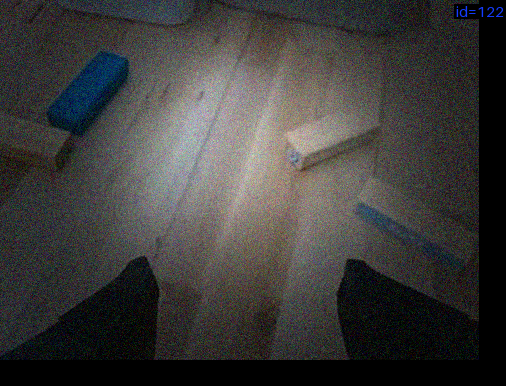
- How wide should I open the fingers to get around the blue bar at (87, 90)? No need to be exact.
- 1 in.
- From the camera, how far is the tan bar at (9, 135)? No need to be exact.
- 11 in.
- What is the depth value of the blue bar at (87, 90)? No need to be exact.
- 13 in.
